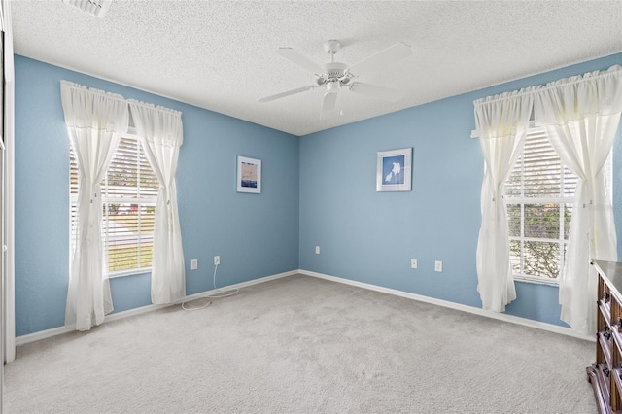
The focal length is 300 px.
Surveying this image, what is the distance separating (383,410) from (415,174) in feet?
8.79

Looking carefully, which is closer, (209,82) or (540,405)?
(540,405)

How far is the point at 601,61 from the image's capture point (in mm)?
2463

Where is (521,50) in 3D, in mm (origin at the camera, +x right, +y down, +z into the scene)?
(1660, -1238, 2350)

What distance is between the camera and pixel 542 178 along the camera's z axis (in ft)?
9.21

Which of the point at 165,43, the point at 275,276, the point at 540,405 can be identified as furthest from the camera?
the point at 275,276

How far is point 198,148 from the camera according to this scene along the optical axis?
12.1 feet

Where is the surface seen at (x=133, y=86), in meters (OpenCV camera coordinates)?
(-1.83, -1.25, 3.07)

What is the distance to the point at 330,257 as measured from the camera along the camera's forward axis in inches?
181

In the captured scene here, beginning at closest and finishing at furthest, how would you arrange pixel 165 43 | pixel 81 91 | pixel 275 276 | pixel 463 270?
pixel 165 43
pixel 81 91
pixel 463 270
pixel 275 276

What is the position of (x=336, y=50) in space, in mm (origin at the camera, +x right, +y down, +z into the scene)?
(196, -1196, 2270)

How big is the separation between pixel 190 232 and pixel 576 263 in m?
3.84

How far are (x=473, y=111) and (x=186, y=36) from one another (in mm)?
2829

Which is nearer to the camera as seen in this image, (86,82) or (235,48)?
(235,48)

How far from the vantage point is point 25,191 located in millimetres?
2469

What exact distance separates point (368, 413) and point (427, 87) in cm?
292

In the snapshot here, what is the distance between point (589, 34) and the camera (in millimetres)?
2152

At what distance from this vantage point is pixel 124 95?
305 centimetres

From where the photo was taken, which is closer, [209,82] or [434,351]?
[434,351]

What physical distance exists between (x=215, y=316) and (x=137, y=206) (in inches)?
56.1

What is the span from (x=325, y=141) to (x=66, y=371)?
12.8ft

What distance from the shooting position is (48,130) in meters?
2.58

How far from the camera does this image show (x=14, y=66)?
2.38 meters
